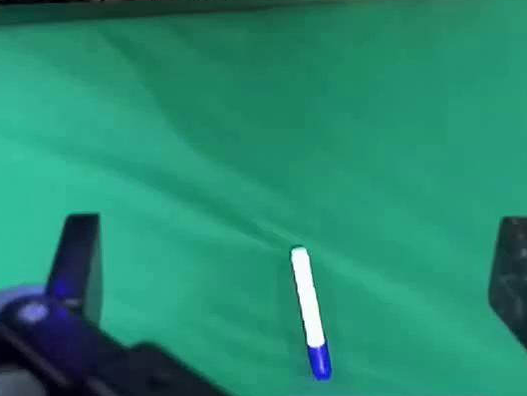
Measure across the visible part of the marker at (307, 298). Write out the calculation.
Real span ≈ 13.5 cm
Endpoints: (298, 246), (323, 379)
Span in pixels = √((323 − 298)² + (379 − 246)²) = 135 px
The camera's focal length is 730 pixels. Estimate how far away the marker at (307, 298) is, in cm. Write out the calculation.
Distance from the camera = focal length × real span / span in pixels = 730 × 13.5 / 135 = 73.0 cm
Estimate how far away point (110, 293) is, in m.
0.639
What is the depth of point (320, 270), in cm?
69.4
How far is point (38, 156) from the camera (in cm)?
60.9
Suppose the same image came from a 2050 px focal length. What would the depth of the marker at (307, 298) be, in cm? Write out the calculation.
Distance from the camera = focal length × real span / span in pixels = 2050 × 13.5 / 135 = 205.0 cm
